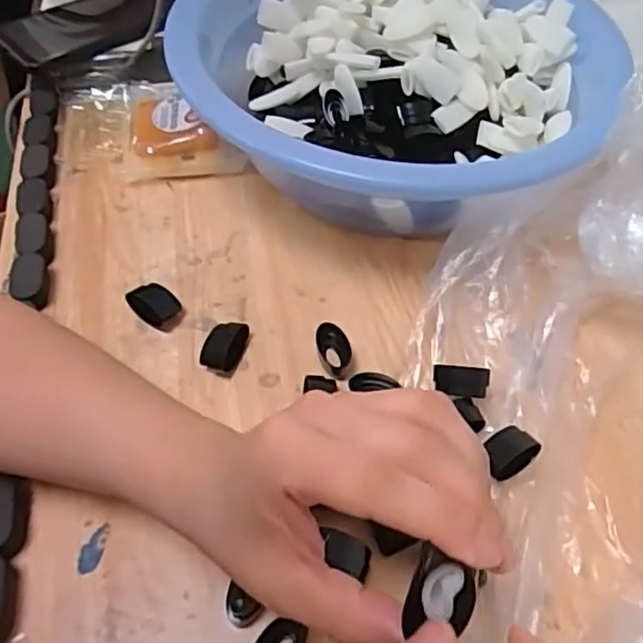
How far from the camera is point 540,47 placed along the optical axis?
0.472m

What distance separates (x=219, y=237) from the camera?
468 millimetres

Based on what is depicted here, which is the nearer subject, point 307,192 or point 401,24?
point 307,192

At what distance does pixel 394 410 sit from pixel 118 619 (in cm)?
19.2

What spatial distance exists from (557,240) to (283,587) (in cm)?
30.4

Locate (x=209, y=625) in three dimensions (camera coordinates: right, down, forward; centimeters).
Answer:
(-5.0, 14.1, 33.3)

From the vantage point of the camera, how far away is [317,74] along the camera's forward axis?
20.27 inches

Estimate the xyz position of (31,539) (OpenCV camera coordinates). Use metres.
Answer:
(-0.143, 0.105, 0.357)

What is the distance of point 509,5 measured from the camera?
50.5 cm

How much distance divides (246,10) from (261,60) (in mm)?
44

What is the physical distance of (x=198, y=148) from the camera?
48.4 centimetres

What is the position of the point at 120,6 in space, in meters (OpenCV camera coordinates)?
(-0.325, -0.522, 0.996)

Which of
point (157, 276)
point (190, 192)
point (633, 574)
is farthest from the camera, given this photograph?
point (190, 192)

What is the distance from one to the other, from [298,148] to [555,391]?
22.1 centimetres

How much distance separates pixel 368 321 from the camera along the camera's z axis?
1.393ft

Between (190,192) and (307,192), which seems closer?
(307,192)

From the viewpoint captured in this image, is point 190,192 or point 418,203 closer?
point 418,203

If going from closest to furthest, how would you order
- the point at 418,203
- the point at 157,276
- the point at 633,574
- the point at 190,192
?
1. the point at 633,574
2. the point at 418,203
3. the point at 157,276
4. the point at 190,192

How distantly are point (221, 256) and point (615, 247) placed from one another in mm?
274

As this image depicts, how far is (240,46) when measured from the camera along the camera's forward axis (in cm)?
51.3

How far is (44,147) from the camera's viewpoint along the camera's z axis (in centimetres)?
50.0

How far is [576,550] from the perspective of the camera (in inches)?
12.90

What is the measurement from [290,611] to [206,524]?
47 millimetres
